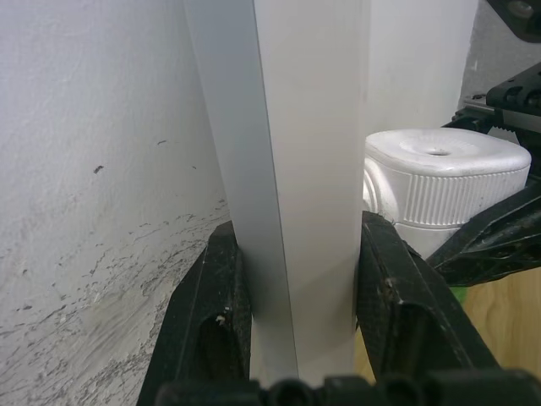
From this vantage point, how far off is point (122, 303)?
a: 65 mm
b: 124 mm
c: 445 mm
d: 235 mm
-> b
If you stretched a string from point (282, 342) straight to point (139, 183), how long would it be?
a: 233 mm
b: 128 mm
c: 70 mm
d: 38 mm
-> c
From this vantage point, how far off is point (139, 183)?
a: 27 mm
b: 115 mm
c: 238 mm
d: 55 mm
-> b
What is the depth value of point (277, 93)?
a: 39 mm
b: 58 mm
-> b
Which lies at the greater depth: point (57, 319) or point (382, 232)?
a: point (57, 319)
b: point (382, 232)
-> a
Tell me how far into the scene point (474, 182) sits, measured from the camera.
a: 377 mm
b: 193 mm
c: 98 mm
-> c
